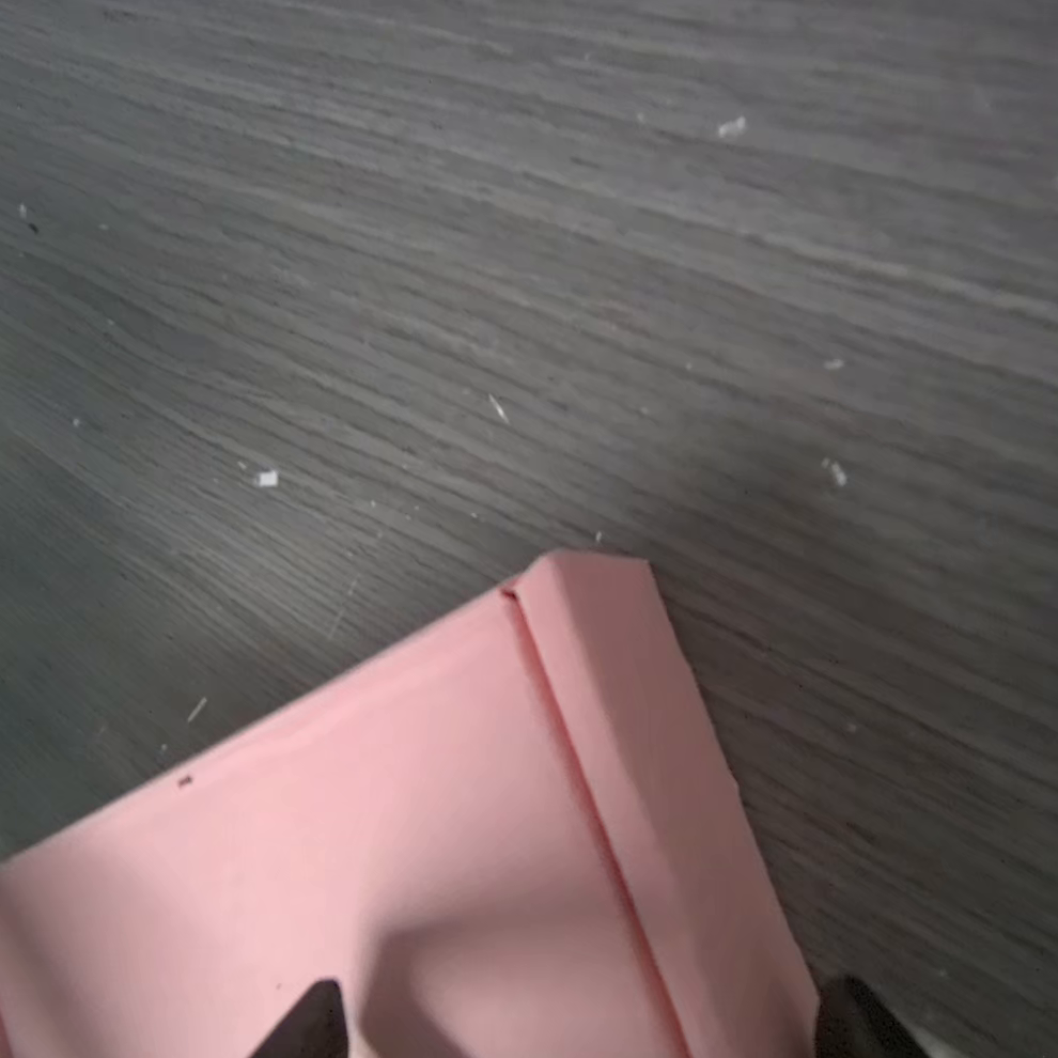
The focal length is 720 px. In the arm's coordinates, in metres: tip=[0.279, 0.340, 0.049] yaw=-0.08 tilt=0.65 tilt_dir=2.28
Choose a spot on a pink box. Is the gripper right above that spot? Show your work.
Pink box: pixel (472, 836)
Where the gripper would land: (579, 1015)
Gap right in the picture: about -0.011 m
Gap up in the picture: about 0.022 m
Picture right, in the arm's axes = (cos(yaw), sin(yaw)) = (cos(-0.08), sin(-0.08)) = (0.997, -0.080)
Picture up, in the arm's axes = (-sin(yaw), cos(yaw)) = (0.080, 0.997)
Move = gap right * picture right + gap up * picture up = -0.011 * (0.997, -0.080) + 0.022 * (0.080, 0.997) = (-0.009, 0.023) m
New position = tip + move = (0.279, 0.340) + (-0.009, 0.023) = (0.270, 0.363) m
Distance to move = sqrt((-0.009)^2 + 0.023^2) = 0.025 m
Lined up (within 0.02 m)? 0.025 >= 0.02, so no
